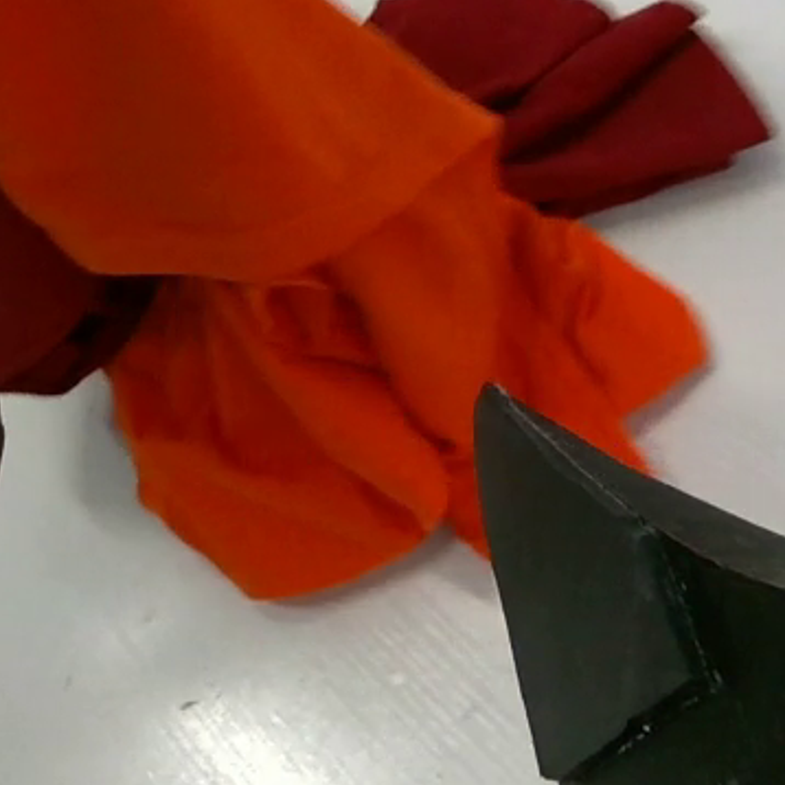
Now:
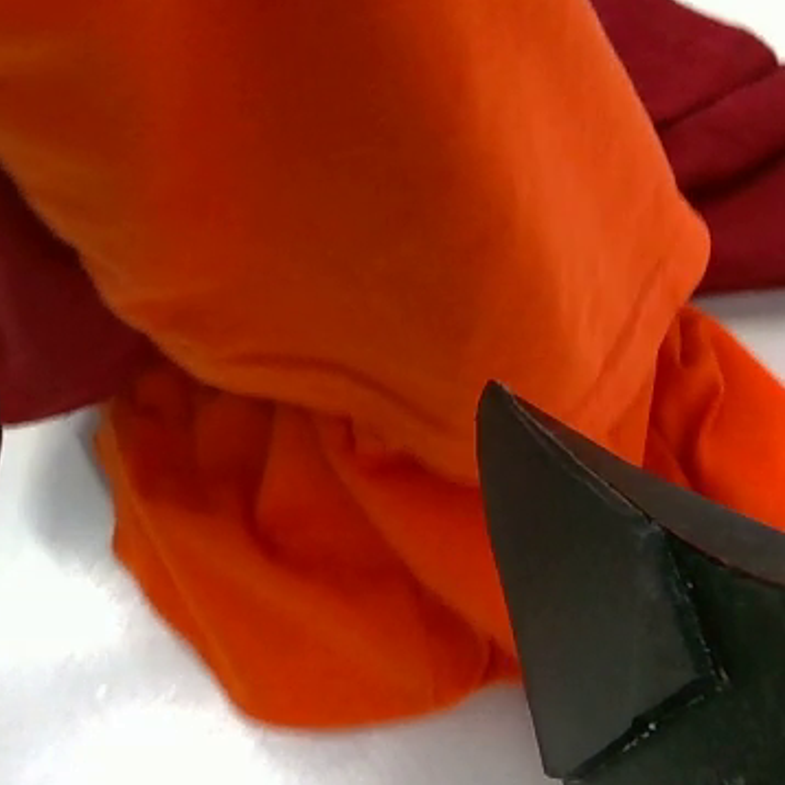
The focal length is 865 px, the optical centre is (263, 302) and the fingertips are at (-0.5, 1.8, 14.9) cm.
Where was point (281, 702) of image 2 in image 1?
[273, 579]
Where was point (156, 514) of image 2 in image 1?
[151, 450]
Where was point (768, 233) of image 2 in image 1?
[620, 154]
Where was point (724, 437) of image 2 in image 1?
[598, 319]
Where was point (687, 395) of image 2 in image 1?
[565, 290]
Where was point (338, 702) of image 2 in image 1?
[315, 568]
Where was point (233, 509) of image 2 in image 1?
[205, 434]
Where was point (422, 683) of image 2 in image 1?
[379, 537]
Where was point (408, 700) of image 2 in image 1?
[372, 554]
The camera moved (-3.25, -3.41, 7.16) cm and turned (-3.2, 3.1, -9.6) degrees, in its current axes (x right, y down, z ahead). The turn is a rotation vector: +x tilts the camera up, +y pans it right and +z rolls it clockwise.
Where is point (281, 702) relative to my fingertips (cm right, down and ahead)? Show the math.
Same point in image 1: (273, 579)
Lens distortion: small
Corrected for the turn = (273, 579) rotated by (3.2, -3.1, 9.6) degrees = (185, 521)
Disparity in y = 521 - 702 = -181 px
Pixels from centre = 521 - 302 = 219 px
Depth = (focal length * move down - pixels from centre * move ahead) / disparity = (865 * (-3.41) - 219 * 7.16) / (-181) = (-2949.65 - 1568.04) / (-181) = -4517.69 / (-181) = 25.0 cm
Right of the camera = (x - centre x) * depth / focal length = (281 - 263) * 25.0 / 865 = 0.5 cm
Down from the camera = (y - centre y) * depth / focal length = (702 - 302) * 25.0 / 865 = 11.6 cm
From the fingertips = (right, down, depth) - fingertips = (0.5, 11.6, 25.0) - (-0.5, 1.8, 14.9) = (1.0, 9.8, 10.1) cm
Would the fingertips close on that exact spot? no
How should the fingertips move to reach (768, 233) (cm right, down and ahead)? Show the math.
Same point in image 1: (620, 154)
Lens distortion: small
Corrected for the turn = (620, 154) rotated by (3.2, -3.1, 9.6) degrees = (593, 165)
Disparity in x = 593 - 768 = -175 px
Pixels from centre = 593 - 263 = 330 px
Depth = (focal length * move right - pixels from centre * move ahead) / disparity = (865 * (-3.25) - 330 * 7.16) / (-175) = (-2811.25 - 2362.8) / (-175) = -5174.05 / (-175) = 29.6 cm
Right of the camera ≈ 17.5 cm
Down from the camera ≈ -2.4 cm
From the fingertips = (right, down, depth) - fingertips = (17.5, -2.4, 29.6) - (-0.5, 1.8, 14.9) = (18.0, -4.2, 14.7) cm
Would the fingertips close on that exact spot? no
